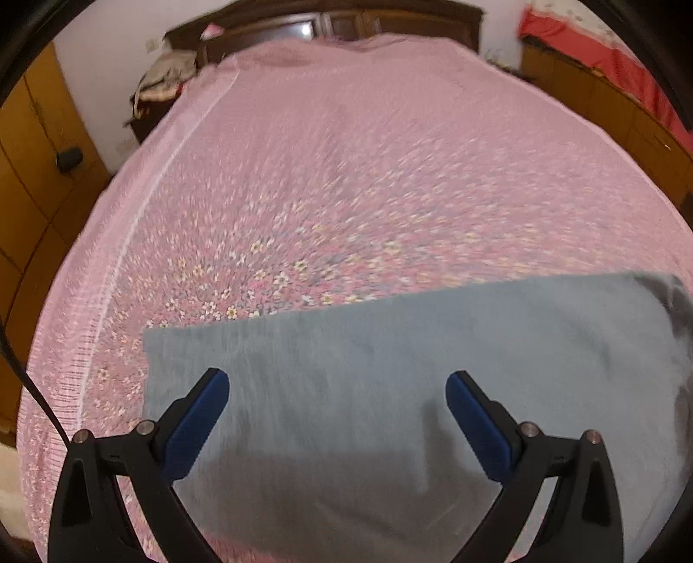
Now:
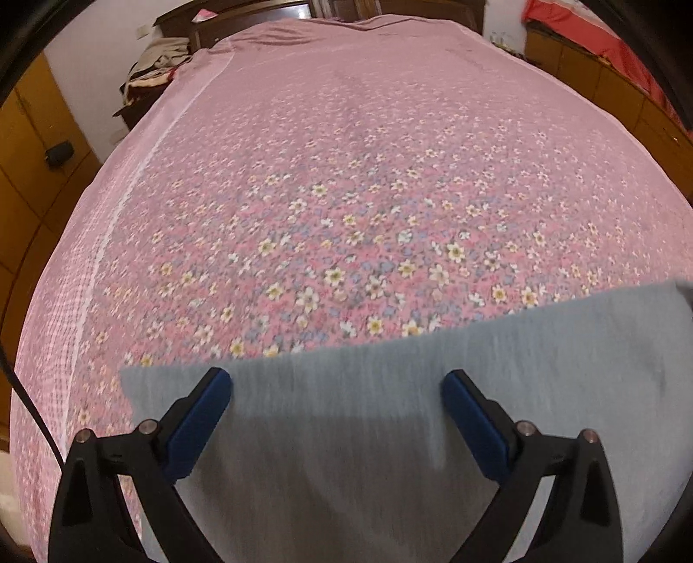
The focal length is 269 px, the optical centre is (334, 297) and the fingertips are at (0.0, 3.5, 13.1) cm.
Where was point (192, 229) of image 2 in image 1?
[202, 233]
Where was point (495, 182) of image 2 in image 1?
[441, 195]
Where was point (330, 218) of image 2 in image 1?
[303, 226]
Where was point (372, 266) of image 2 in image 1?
[327, 258]
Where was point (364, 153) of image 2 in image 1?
[336, 176]
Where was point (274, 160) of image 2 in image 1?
[267, 181]
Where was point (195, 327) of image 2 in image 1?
[202, 303]
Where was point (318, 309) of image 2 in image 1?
[287, 286]
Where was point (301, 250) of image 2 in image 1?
[281, 249]
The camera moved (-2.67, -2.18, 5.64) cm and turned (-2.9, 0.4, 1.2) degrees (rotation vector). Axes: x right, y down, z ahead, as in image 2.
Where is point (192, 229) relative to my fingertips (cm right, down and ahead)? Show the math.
In image 1: (202, 233)
Lens distortion: too large to triangulate
Estimated depth ~ 18.2 cm
Right of the camera ~ -10.9 cm
Down from the camera ~ -5.3 cm
Offset = (right, down, depth) - fingertips = (-10.9, -5.3, 18.2) - (0.0, 3.5, 13.1) = (-10.9, -8.8, 5.1) cm
Is that point where the fingertips would close? no
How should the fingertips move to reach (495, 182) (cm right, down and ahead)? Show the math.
In image 1: (441, 195)
Lens distortion: too large to triangulate
Estimated depth ~ 16.3 cm
Right of the camera ~ 12.3 cm
Down from the camera ~ -8.7 cm
Offset = (right, down, depth) - fingertips = (12.3, -8.7, 16.3) - (0.0, 3.5, 13.1) = (12.3, -12.2, 3.2) cm
Is that point where the fingertips would close? no
